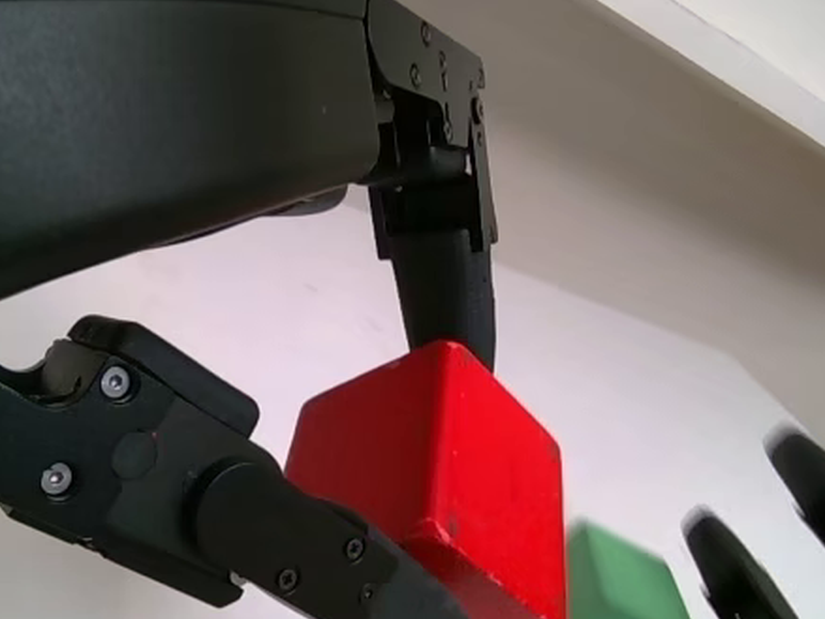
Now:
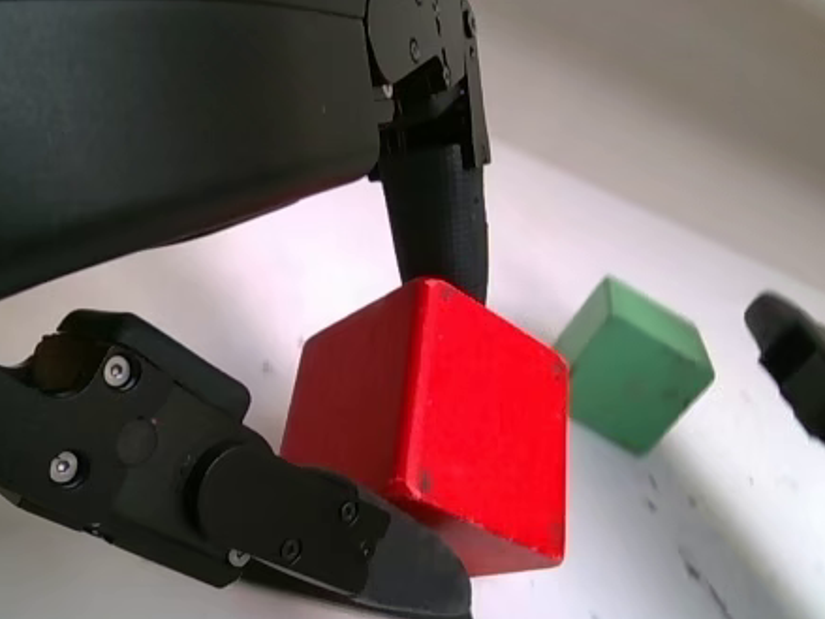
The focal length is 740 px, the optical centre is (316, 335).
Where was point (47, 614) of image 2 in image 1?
out of view
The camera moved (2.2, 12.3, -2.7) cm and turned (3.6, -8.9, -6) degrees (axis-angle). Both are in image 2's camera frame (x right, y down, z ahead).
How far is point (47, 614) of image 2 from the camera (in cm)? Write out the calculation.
Same point in image 1: out of view, so can't triangulate
Depth ≈ 14.8 cm
